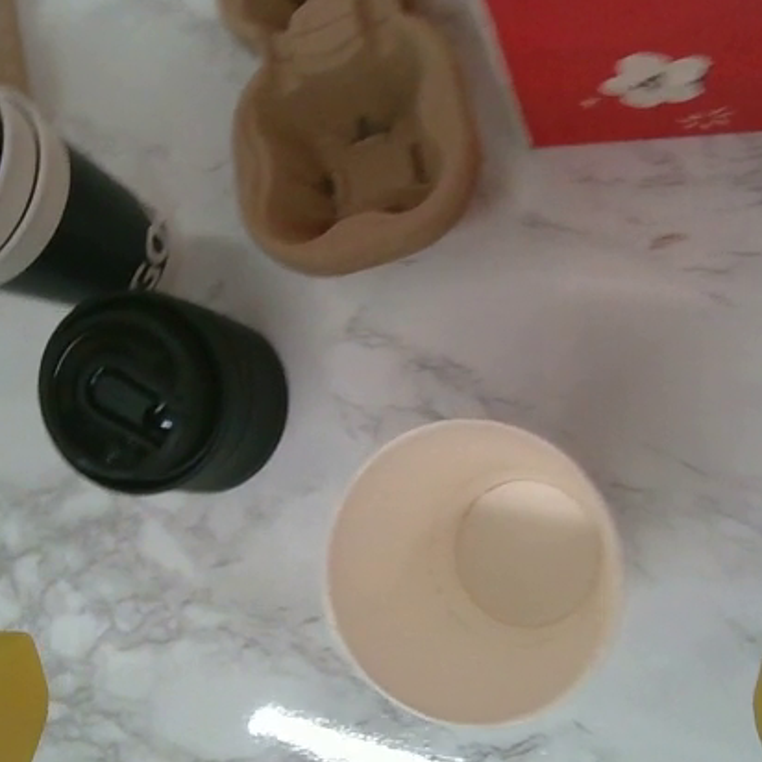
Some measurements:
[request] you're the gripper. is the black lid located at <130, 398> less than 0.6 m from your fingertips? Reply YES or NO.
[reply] YES
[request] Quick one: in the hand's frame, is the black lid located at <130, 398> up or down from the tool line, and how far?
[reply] down: 0.056 m
